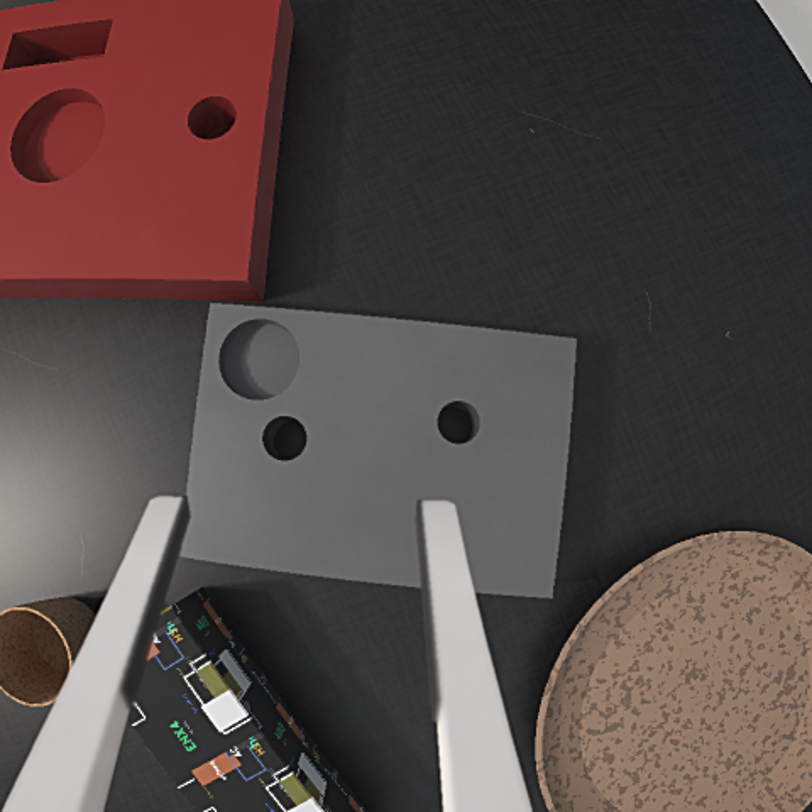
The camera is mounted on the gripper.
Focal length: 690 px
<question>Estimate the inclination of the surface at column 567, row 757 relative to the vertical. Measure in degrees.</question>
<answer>61°.</answer>
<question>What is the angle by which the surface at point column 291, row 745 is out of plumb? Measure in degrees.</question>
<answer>0°.</answer>
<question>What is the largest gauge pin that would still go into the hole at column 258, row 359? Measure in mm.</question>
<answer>36 mm.</answer>
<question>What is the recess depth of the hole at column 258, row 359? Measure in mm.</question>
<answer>12 mm.</answer>
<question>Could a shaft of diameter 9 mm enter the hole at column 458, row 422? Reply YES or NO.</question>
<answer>YES.</answer>
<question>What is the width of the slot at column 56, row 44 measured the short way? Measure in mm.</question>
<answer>25 mm.</answer>
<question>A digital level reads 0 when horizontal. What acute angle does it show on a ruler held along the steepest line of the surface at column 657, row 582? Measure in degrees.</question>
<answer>30°.</answer>
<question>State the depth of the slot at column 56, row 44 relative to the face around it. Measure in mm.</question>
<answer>33 mm.</answer>
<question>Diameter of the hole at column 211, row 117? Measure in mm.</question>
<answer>24 mm.</answer>
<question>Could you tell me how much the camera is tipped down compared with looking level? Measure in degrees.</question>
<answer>85°.</answer>
